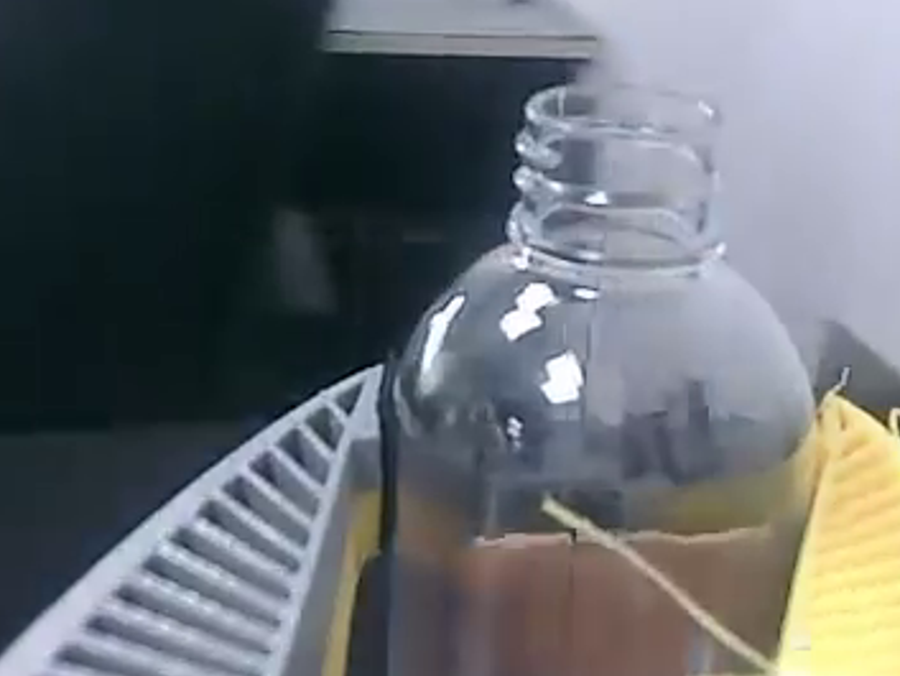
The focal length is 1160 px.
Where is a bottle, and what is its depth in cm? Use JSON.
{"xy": [602, 368], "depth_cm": 10.9}
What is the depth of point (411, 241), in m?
2.036
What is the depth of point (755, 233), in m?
1.881
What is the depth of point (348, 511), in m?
0.111
